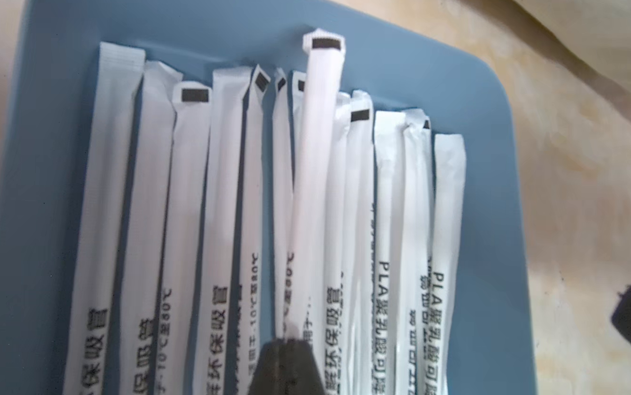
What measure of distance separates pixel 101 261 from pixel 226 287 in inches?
1.71

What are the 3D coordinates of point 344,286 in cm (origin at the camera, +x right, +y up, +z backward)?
(1.1, -3.5, -14.2)

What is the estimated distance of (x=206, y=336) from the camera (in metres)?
0.114

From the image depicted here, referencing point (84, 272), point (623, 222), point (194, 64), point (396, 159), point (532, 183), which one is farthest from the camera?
point (623, 222)

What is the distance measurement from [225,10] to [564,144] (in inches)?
10.76

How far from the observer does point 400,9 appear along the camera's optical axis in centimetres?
18.6

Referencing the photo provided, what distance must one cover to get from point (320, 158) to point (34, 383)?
10.3cm

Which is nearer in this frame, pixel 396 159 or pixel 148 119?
pixel 148 119

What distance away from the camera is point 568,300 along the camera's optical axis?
9.63 inches

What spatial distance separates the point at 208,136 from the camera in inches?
4.76

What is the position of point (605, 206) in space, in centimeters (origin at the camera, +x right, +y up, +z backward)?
(23.5, -0.5, -28.8)

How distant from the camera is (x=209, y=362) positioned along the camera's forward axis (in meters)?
0.115

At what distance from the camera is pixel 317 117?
0.104m

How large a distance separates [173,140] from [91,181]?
3.1 centimetres

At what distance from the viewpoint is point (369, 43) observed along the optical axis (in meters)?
0.129

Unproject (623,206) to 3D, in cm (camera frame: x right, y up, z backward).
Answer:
(26.1, -0.6, -30.4)

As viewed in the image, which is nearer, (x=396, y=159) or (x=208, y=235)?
(x=208, y=235)

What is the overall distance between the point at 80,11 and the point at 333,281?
0.125 meters

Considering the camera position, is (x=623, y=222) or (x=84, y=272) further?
(x=623, y=222)

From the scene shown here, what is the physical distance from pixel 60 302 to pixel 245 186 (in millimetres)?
70

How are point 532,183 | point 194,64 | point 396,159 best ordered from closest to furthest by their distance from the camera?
point 194,64 < point 396,159 < point 532,183

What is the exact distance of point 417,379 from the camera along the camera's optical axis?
0.160 m

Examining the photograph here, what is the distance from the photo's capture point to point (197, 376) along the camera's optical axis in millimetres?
113
